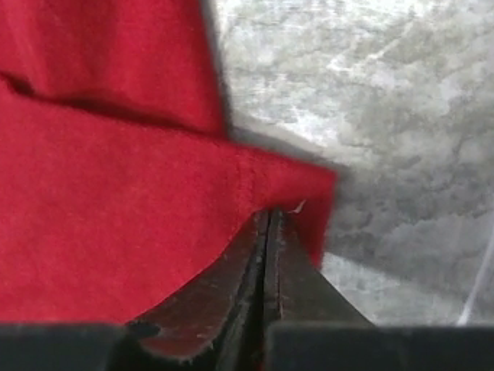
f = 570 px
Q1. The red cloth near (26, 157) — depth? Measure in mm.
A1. Around 176 millimetres

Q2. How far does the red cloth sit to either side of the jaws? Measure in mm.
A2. 77 millimetres to the left

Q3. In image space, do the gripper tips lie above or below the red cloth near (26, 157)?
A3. Below

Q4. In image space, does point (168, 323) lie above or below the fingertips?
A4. Below

